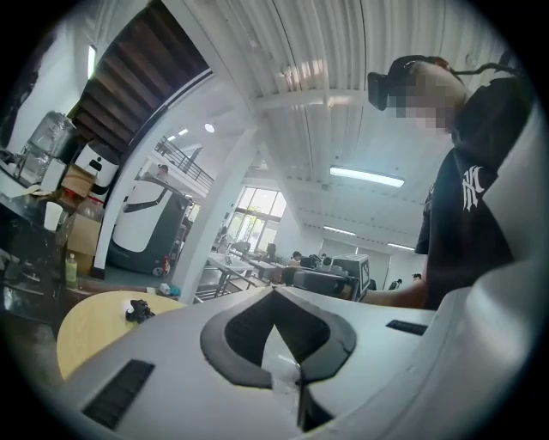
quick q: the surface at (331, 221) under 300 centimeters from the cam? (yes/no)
No.
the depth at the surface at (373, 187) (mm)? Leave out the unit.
2274
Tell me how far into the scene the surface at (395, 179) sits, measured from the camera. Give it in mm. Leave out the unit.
1467
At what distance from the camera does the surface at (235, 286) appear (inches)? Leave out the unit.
47.0
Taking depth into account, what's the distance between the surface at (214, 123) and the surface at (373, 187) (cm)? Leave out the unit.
622.9
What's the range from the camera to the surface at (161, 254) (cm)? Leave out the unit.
119.1
